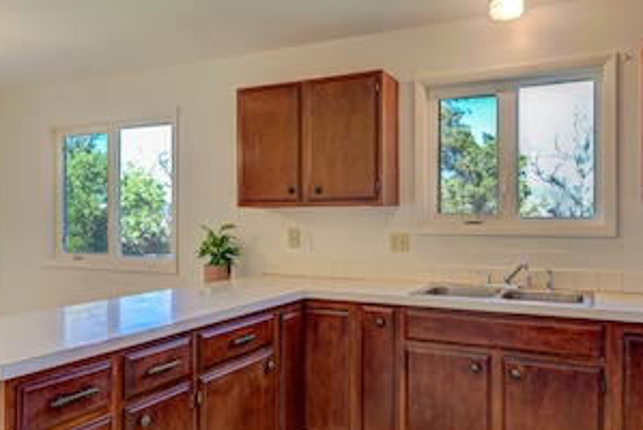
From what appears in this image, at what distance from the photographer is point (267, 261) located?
369 centimetres

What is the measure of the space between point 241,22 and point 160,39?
641mm

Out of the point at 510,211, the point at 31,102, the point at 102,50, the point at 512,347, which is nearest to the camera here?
the point at 512,347

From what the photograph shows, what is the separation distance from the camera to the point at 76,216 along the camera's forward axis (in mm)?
4595

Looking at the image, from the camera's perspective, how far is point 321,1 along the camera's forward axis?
2844 millimetres

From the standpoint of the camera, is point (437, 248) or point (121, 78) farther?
point (121, 78)

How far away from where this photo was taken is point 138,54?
12.4 ft

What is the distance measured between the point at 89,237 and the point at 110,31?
1.88 m

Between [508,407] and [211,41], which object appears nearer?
[508,407]

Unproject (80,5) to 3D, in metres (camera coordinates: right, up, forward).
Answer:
(-1.26, 1.10, 2.90)

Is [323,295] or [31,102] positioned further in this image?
[31,102]

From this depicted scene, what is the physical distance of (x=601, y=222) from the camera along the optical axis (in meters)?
2.82

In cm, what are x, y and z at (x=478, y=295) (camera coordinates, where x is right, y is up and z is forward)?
(81, -42, 291)

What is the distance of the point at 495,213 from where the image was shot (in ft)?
10.1

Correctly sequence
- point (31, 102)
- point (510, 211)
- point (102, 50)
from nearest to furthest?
point (510, 211) → point (102, 50) → point (31, 102)

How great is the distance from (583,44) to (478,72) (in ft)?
1.72

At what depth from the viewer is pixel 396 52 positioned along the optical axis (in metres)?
3.29

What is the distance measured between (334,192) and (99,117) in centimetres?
233

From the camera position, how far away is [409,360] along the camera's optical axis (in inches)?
104

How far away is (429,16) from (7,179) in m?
3.84

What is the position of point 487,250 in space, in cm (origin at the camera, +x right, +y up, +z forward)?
(90, -19, 306)

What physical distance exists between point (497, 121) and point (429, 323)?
1.23 m

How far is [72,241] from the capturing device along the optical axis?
4.60 m
